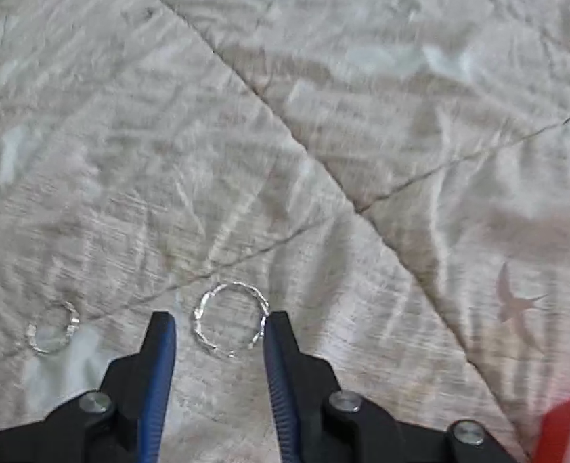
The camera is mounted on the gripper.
**Question:** Tell me the distance between the surface at (420, 395) and the surface at (168, 61).
**Answer:** 35.2 cm

**Question:** Tell me the distance between the surface at (258, 279) and the surface at (281, 277).
**Answer:** 1.2 cm

**Question:** Tell me the distance between the surface at (100, 397) and the surface at (233, 31).
**Answer:** 38.9 cm

